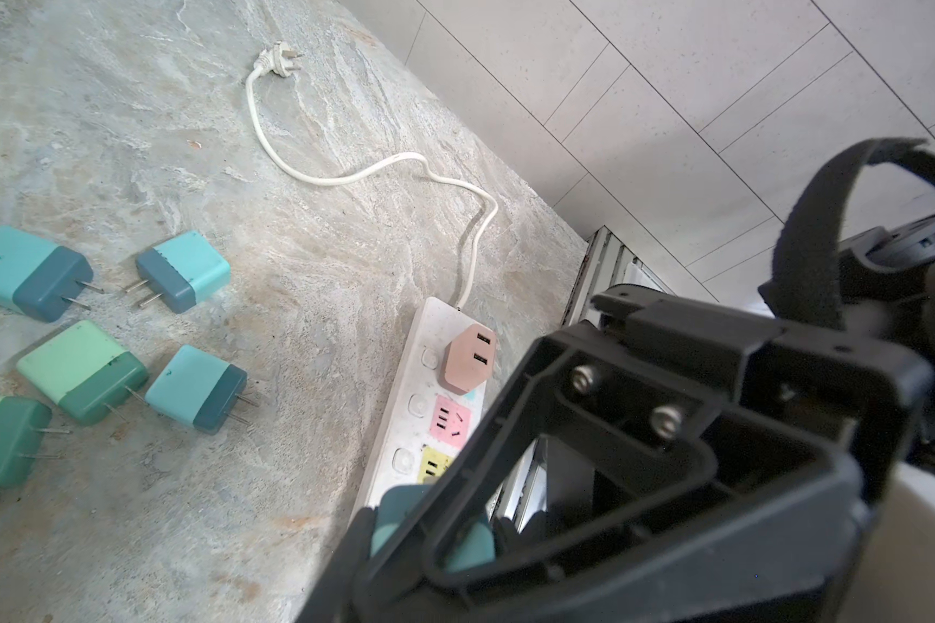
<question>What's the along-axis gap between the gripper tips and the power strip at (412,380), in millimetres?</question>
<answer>189 mm</answer>
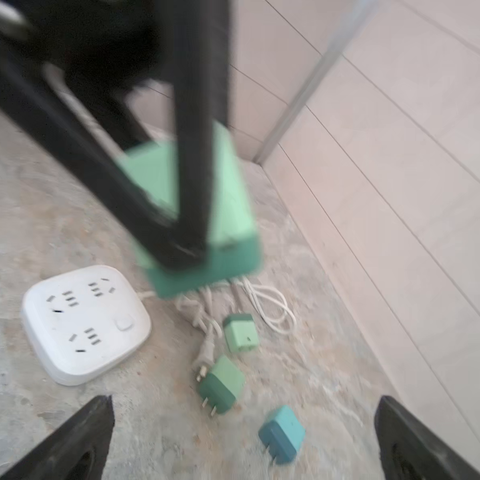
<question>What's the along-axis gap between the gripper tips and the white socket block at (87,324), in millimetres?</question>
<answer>144 mm</answer>
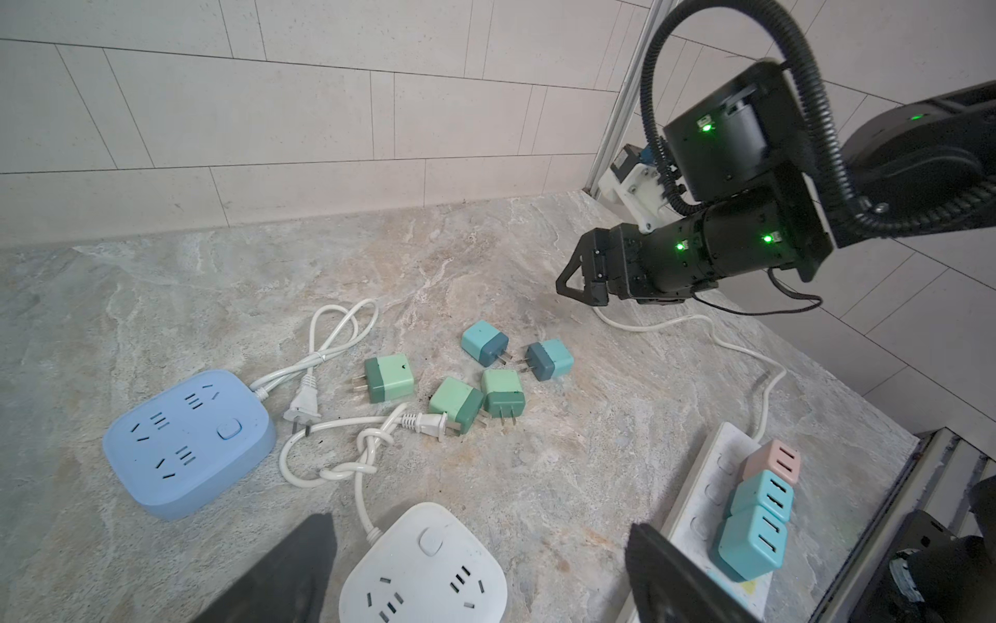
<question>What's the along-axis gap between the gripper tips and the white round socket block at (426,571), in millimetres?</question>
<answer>91 mm</answer>
